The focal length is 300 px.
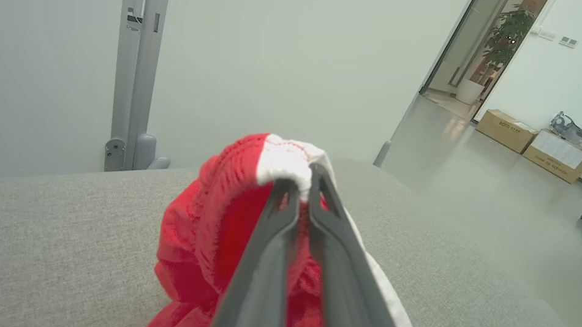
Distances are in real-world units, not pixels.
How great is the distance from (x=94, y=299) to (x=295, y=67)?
69.9 centimetres

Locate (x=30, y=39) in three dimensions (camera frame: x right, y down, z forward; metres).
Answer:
(-0.414, -0.197, 0.457)

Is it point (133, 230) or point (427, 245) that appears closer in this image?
point (133, 230)

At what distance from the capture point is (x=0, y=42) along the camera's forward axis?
0.438m

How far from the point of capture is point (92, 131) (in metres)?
0.596

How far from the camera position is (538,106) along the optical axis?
3.293m

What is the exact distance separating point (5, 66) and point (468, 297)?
2.514 feet

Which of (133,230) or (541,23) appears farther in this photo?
(541,23)

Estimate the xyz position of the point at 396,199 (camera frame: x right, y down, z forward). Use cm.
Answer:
(19.7, 6.7, 55.6)

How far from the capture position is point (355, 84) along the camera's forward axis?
966 mm

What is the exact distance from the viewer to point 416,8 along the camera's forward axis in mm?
910

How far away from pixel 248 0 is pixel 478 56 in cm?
491.1

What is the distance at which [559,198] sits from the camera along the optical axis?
248.8 cm

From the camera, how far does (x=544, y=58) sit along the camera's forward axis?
325.7 centimetres

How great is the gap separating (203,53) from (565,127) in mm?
3904

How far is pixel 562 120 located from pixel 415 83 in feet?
10.134

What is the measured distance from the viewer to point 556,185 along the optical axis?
2770mm

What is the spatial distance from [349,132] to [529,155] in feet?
10.350

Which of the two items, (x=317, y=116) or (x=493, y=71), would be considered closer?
(x=317, y=116)

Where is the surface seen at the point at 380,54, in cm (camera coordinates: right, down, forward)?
(28.6, -35.1, 94.7)

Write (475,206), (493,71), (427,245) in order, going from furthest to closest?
(493,71), (475,206), (427,245)

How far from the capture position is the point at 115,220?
11.43 inches

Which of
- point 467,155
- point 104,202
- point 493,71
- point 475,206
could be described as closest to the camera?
point 104,202
